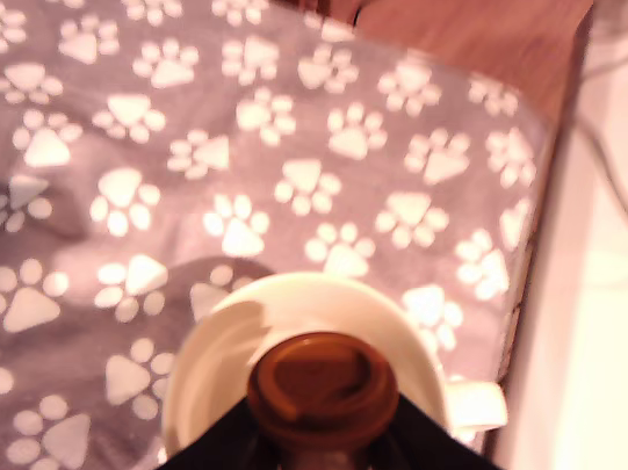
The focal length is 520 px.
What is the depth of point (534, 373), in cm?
23.0
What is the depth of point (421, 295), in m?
0.246
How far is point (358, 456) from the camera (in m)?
0.103
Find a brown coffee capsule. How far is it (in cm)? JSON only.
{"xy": [323, 392], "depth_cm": 10.2}
